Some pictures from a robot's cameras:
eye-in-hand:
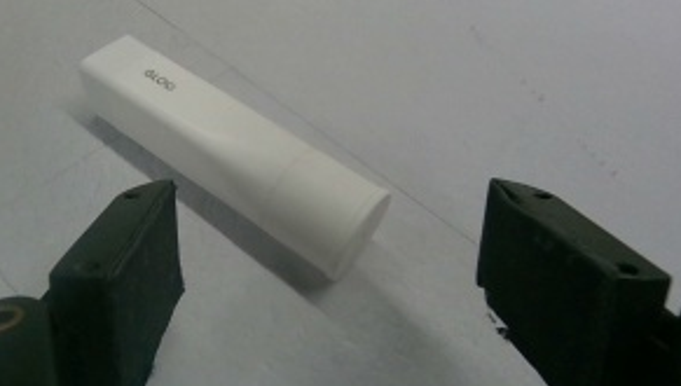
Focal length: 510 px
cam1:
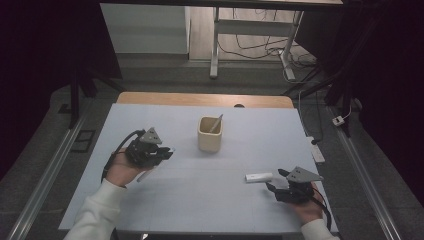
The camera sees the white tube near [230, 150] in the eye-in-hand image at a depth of 12.1 cm.
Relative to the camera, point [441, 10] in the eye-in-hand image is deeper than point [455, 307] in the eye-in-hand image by 8.0 cm.
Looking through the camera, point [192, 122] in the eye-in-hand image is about 12.4 cm away.
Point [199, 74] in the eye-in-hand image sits 16.5 cm from the camera.
